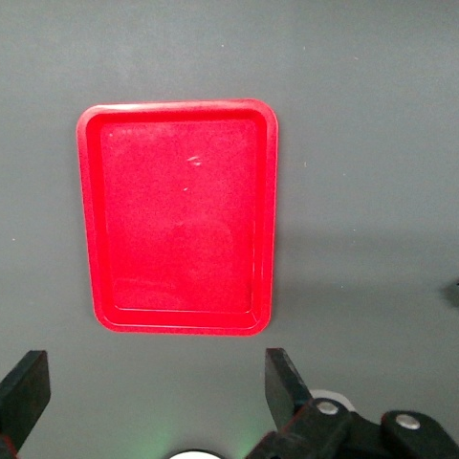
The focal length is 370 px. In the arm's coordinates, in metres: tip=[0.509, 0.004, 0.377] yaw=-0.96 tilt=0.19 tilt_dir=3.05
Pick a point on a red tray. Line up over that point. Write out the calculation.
Red tray: at (180, 174)
Going straight down, the gripper lands at: (207, 215)
Gap right in the picture ≈ -0.037 m
Gap up in the picture ≈ 0.059 m
Picture right, in the arm's axes = (cos(yaw), sin(yaw)) = (cos(-0.96), sin(-0.96)) = (0.574, -0.819)
Picture up, in the arm's axes = (-sin(yaw), cos(yaw)) = (0.819, 0.574)
Move = gap right * picture right + gap up * picture up = -0.037 * (0.574, -0.819) + 0.059 * (0.819, 0.574) = (0.027, 0.064) m
Goal = tip + move = (0.509, 0.004) + (0.027, 0.064) = (0.536, 0.068) m
Length of the move = sqrt(0.027^2 + 0.064^2) = 0.069 m
Lined up already (within 0.02 m)? 0.069 >= 0.02, so no
